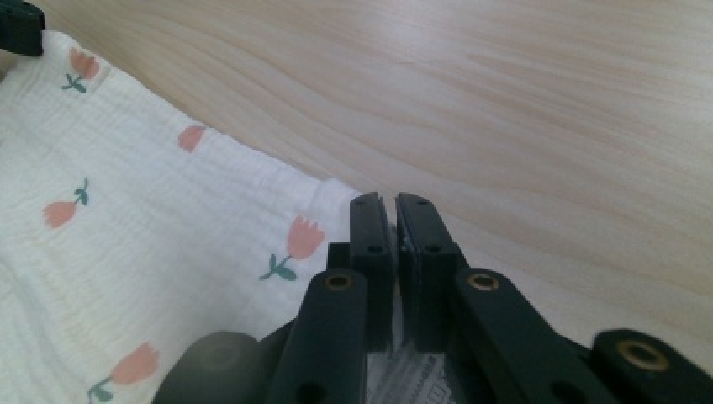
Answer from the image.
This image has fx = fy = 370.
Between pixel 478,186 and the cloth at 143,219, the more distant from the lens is the cloth at 143,219.
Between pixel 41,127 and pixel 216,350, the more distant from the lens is pixel 41,127.
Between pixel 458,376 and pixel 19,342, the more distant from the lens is pixel 19,342.
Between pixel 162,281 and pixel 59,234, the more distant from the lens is pixel 59,234.
